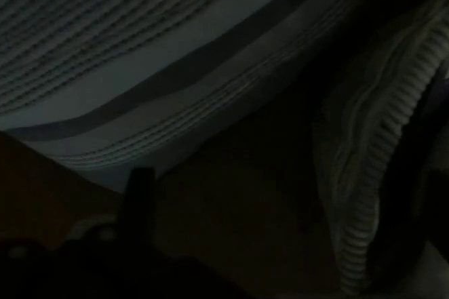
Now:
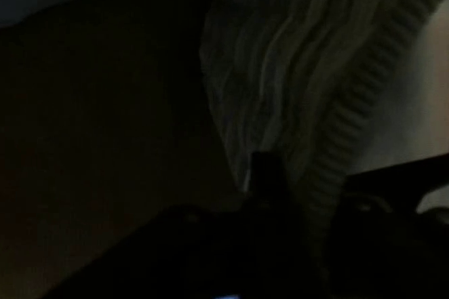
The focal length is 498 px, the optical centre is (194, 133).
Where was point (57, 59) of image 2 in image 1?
[194, 193]
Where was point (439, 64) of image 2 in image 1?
out of view
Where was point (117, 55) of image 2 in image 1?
[240, 178]
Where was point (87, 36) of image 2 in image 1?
[212, 169]
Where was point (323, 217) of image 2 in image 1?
on the gripper
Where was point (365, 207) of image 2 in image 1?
on the gripper
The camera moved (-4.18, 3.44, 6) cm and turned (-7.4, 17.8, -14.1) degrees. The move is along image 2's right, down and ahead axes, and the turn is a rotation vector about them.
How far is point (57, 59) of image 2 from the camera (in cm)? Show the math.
Same point in image 1: (194, 193)
Lens distortion: small
Corrected for the turn = (194, 193) rotated by (7.4, -17.8, 14.1) degrees = (29, 108)
Parallax in y = 108 - 59 = 49 px
Pixels from centre = 108 - 133 = -25 px
Depth = (focal length * move down - pixels from centre * move ahead) / parallax = (498 * 3.44 - (-25) * 6) / 49 = (1713.12 - (-150)) / 49 = 1863.12 / 49 = 38.0 cm
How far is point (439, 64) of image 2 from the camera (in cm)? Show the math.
Same point in image 1: out of view, so can't triangulate
Depth ≈ 23.8 cm
